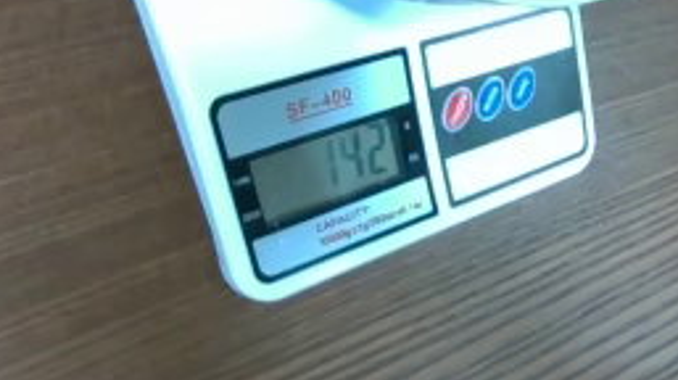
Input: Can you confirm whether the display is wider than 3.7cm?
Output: No.
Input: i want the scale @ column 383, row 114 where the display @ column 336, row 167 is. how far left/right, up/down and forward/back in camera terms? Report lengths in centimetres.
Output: left: 1.4, down: 1.7, back: 0.7
